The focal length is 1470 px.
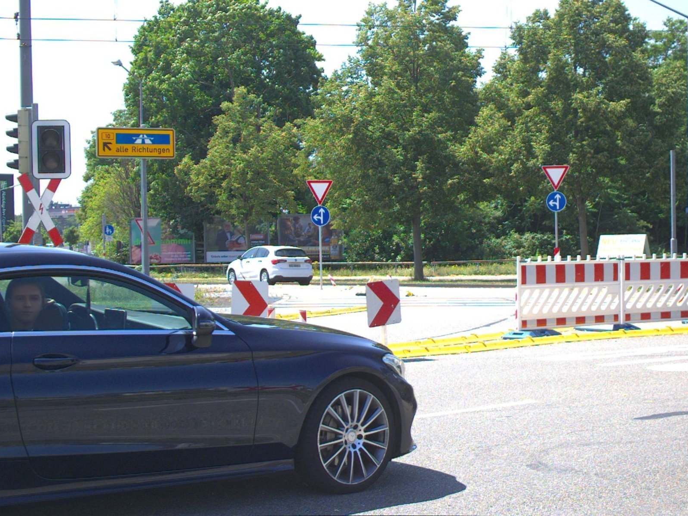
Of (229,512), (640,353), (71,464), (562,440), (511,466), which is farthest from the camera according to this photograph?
(640,353)

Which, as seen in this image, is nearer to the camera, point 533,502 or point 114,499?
point 114,499

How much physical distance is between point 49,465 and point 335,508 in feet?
5.56

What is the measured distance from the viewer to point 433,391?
13376 mm

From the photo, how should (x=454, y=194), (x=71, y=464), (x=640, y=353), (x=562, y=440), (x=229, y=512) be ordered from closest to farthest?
(x=71, y=464)
(x=229, y=512)
(x=562, y=440)
(x=640, y=353)
(x=454, y=194)

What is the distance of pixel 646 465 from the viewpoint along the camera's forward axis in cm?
925

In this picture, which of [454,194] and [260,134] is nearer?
[454,194]

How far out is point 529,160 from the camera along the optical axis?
55044mm

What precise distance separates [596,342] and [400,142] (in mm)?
40751

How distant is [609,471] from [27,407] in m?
3.84

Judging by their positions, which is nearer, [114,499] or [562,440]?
[114,499]

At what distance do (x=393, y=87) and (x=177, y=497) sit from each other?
59766mm

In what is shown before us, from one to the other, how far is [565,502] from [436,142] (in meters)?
52.5

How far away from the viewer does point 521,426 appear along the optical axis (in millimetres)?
10988

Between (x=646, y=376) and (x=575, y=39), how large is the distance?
139 ft

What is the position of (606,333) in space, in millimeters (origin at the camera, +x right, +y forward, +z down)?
(3448, 19331, 980)

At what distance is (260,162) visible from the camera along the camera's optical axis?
66.5m

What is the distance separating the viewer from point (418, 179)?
58981 mm

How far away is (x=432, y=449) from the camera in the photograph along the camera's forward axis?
9946 millimetres

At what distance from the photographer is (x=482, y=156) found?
56693 mm

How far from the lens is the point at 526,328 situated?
21533 millimetres

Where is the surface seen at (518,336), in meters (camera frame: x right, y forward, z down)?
(2.29, 19.36, 1.02)

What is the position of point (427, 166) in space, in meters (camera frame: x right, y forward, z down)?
(3.37, 59.69, -3.68)
